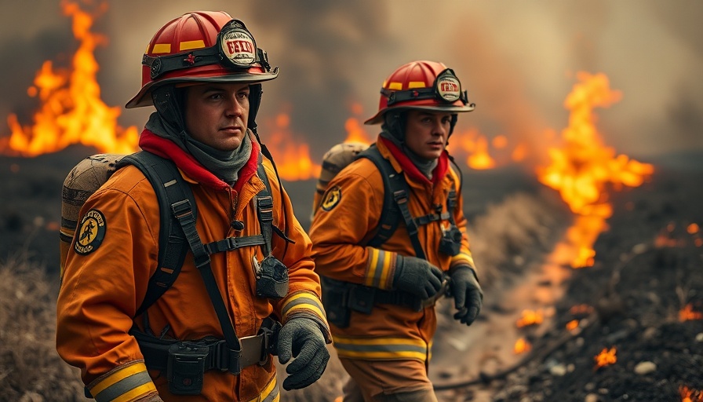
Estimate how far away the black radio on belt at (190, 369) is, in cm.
260.4
